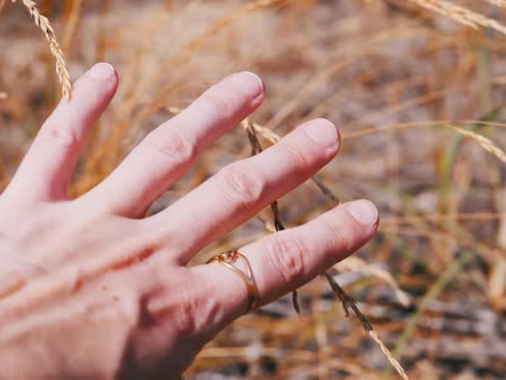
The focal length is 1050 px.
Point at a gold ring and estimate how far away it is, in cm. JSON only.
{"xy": [242, 274], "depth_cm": 32.5}
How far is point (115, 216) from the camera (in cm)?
32.7
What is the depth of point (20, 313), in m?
0.300
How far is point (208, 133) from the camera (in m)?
0.343
